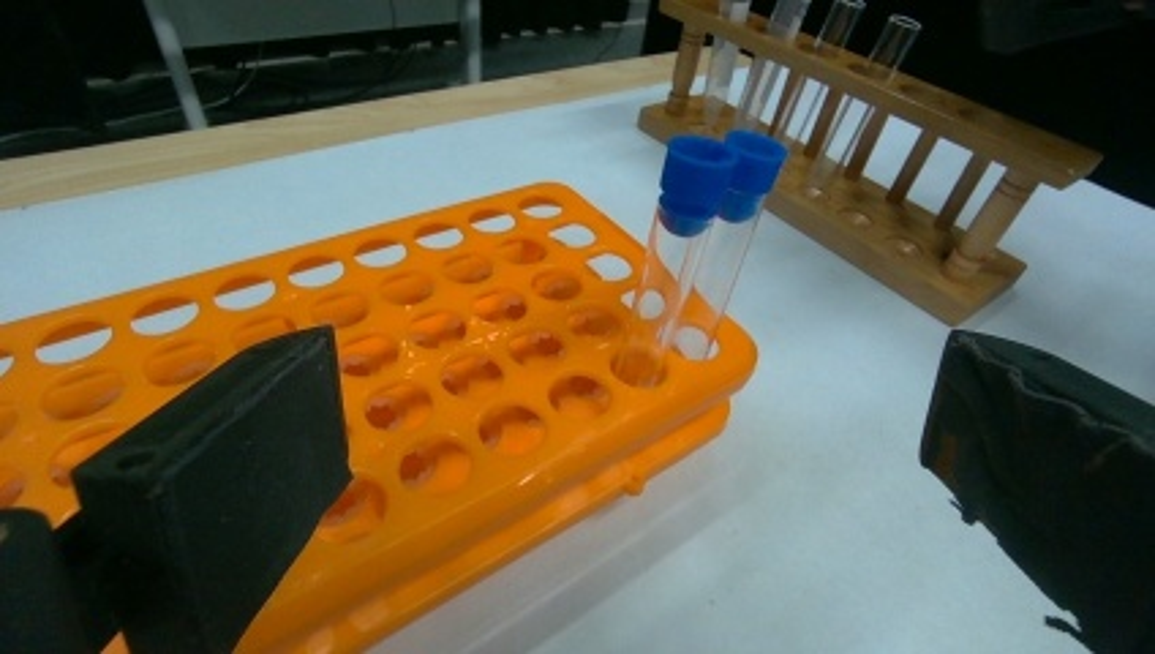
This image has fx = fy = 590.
A ruler laid along the blue cap seen at (698, 164) would read about 23 mm.
The breadth of the blue cap seen at (698, 164) is about 14 mm.
The estimated depth of the wooden test-tube stand from the camera is 303 mm.
